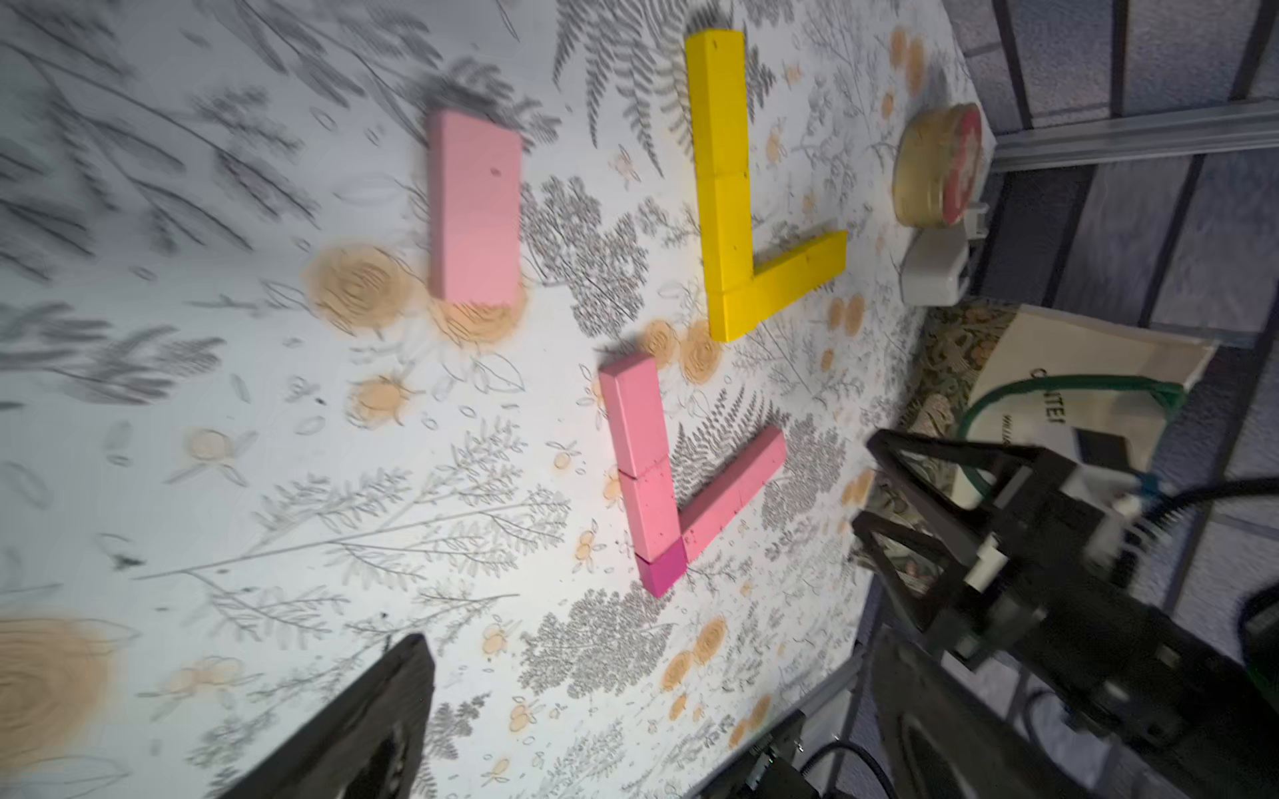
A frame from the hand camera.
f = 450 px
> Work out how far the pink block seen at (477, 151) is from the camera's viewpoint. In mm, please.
about 158 mm
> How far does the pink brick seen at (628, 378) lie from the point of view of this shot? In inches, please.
about 9.1 in
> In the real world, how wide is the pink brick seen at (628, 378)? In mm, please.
about 31 mm
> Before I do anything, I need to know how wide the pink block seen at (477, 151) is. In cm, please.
about 3.1 cm
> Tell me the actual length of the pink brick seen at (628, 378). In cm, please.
about 6.2 cm
